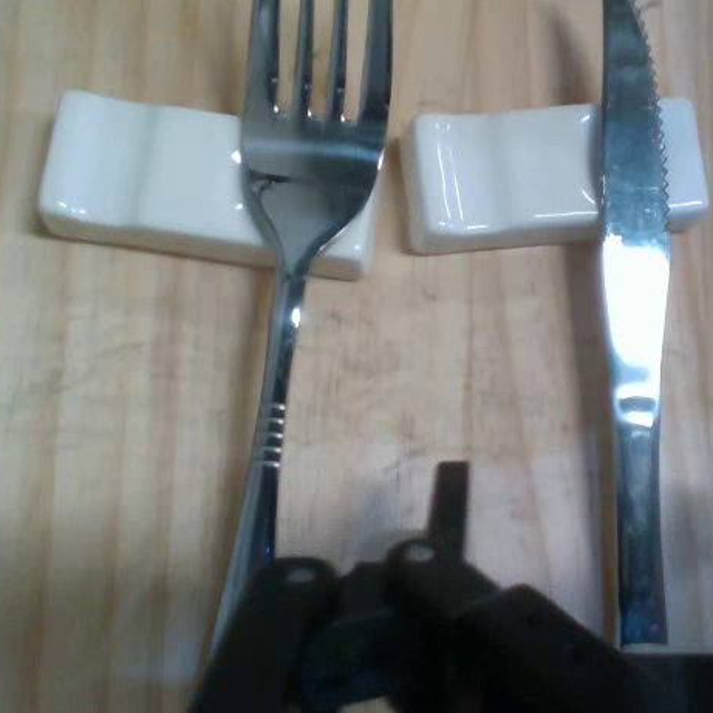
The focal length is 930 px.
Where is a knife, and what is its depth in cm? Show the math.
Pixel: (634, 173)
Edge pixels: (605, 310), (665, 310)
Apparent size = 665 − 605 = 60 px
Actual size ≈ 1.6 cm
Distance from the camera = focal length × actual size ÷ apparent size = 930 × 1.6 ÷ 60 = 24.8 cm
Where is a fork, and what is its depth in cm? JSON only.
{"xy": [311, 166], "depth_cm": 21.7}
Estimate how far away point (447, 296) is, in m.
0.243
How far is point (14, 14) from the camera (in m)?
0.238
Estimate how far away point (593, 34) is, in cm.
26.3
